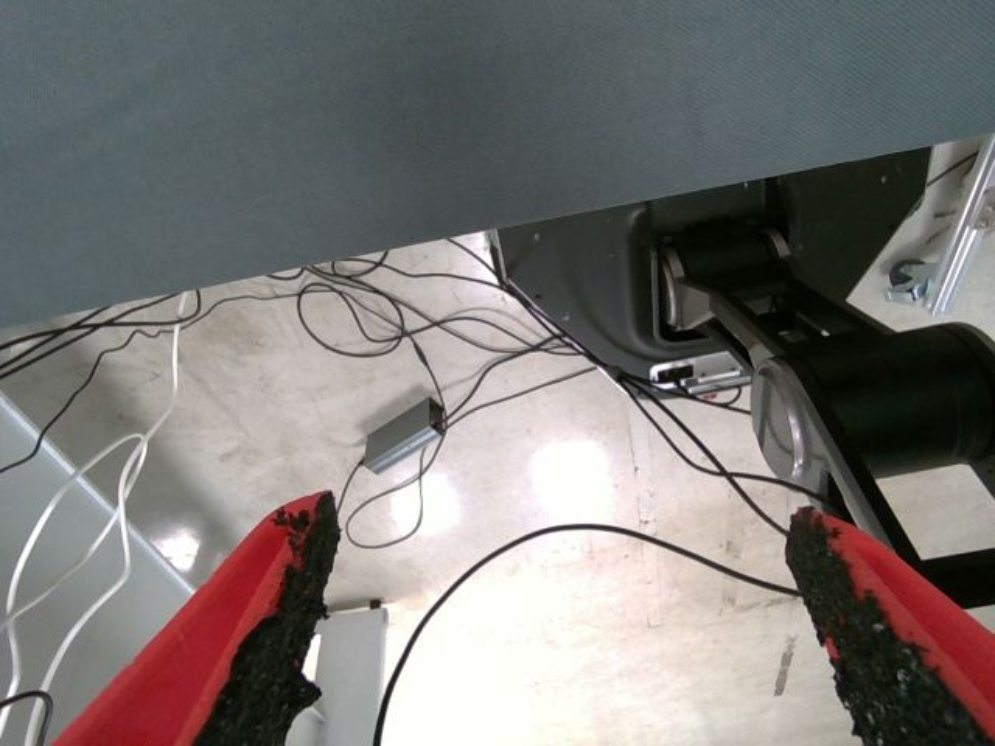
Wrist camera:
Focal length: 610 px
Q1. how long the small grey box in real life
A1. 0.23 m

